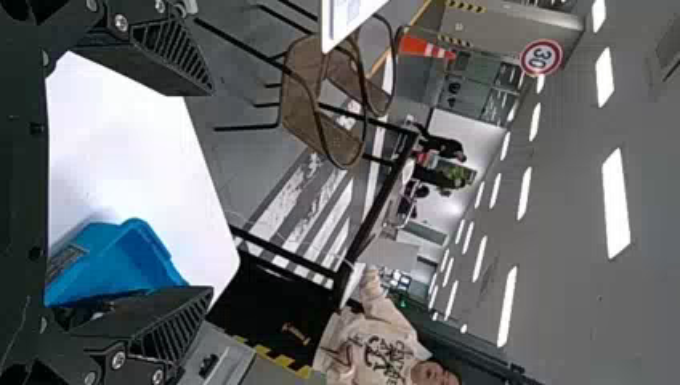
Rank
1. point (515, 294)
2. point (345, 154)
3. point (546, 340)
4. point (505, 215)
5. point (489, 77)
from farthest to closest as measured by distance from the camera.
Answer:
point (489, 77) > point (505, 215) > point (515, 294) > point (546, 340) > point (345, 154)

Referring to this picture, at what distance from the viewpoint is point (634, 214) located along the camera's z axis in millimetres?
2928

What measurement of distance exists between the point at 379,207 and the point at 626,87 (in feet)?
12.789

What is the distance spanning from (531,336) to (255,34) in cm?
438.5

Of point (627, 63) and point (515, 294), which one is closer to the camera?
point (627, 63)

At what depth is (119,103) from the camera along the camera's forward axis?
1.483 ft

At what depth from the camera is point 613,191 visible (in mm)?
3194

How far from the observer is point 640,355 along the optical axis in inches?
92.05

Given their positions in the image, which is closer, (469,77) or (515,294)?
(515,294)

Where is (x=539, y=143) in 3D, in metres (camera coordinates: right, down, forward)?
(3.919, -0.937, 6.790)

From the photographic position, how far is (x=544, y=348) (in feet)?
12.089

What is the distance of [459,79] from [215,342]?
1020.2 centimetres

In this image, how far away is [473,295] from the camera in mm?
7167

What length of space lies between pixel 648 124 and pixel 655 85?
35.4cm

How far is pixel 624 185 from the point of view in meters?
3.111

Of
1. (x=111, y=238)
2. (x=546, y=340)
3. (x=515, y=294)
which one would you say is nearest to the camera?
(x=111, y=238)

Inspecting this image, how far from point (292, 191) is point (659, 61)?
3.625m

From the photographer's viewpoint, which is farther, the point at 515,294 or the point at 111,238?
the point at 515,294

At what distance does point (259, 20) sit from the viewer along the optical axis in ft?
6.057

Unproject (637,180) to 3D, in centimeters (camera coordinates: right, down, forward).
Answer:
(263.1, -9.4, 304.4)

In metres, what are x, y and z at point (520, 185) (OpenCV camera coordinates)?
(3.671, -0.119, 7.052)

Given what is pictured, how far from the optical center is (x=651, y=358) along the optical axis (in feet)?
7.351

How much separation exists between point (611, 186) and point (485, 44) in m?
5.133
